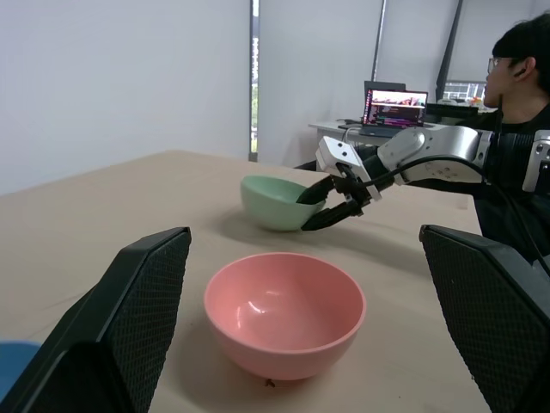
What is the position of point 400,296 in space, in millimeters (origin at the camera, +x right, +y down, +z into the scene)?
(131, 92, 351)

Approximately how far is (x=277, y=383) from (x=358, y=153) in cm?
29.2

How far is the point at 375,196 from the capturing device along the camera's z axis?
1.384 ft

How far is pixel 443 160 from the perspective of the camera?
362mm

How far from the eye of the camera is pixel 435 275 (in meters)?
0.094

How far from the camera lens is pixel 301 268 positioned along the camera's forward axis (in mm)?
336

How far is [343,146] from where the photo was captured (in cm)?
42.3

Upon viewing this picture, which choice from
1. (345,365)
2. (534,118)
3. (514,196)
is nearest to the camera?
(345,365)

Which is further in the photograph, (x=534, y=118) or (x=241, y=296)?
(x=534, y=118)

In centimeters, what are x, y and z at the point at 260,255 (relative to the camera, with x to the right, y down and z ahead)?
(-1.4, 4.6, 33.3)

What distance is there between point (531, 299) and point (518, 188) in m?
0.354

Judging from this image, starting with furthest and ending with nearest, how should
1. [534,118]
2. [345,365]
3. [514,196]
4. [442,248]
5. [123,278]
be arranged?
[534,118]
[514,196]
[345,365]
[442,248]
[123,278]

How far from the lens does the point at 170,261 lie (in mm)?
85

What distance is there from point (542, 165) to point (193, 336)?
363 mm

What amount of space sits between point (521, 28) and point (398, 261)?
0.876 m

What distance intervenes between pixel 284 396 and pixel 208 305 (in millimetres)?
87

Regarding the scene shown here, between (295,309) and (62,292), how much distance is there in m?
0.244

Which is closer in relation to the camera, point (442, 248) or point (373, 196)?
point (442, 248)

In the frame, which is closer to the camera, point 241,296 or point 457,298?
point 457,298

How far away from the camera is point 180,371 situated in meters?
0.258

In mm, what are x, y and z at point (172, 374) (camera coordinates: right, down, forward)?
(-78, 126, 254)

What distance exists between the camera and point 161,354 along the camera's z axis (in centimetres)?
7.9

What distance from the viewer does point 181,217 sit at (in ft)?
1.744
